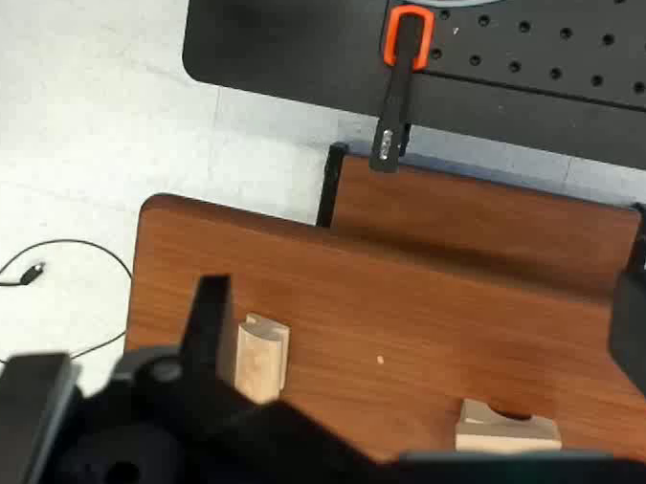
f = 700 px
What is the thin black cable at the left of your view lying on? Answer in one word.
Floor
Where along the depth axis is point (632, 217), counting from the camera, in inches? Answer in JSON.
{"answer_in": 40.7}
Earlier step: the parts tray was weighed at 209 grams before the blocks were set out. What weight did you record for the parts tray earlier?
The parts tray weighed 209 grams.
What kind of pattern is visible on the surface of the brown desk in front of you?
wood grain
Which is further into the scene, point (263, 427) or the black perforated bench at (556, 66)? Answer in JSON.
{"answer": "black perforated bench at (556, 66)"}
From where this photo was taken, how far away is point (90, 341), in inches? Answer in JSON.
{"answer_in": 56.5}
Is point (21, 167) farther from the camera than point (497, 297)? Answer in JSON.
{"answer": true}
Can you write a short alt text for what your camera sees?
A robot's wrist camera looks down at a brown desk with pale wooden pieces, beside a black perforated table with an orange and black clamp.
